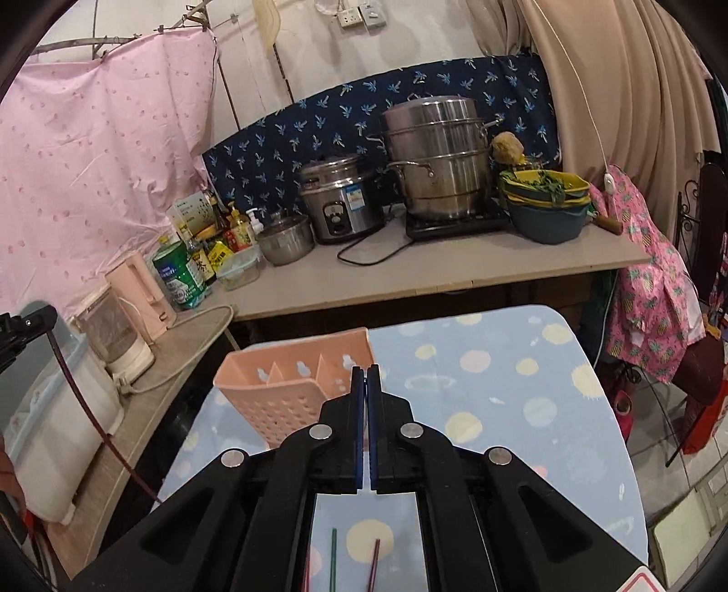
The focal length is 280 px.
Okay, pixel (239, 388) versus pixel (285, 183): which one's closer to the camera?
=> pixel (239, 388)
Identify whichever of pixel (594, 260) and pixel (364, 257) lies farther from the camera.
=> pixel (364, 257)
Of pixel (174, 335) and pixel (462, 408), which sits deeper in the scene?
=> pixel (174, 335)
I need the actual distance from pixel (434, 324) to pixel (462, 408), not the on-screen one. Give it in millimeters. Don't use digits.
=> one hundred eighty-nine millimetres
Please tell me the depth of pixel (434, 324) as seen from the camera. Give it in millimeters. Don't use digits.
=> four hundred ninety-seven millimetres
Pixel (239, 388) to pixel (364, 257), how far in millimeters? Don't use digits.
=> five hundred thirty-five millimetres
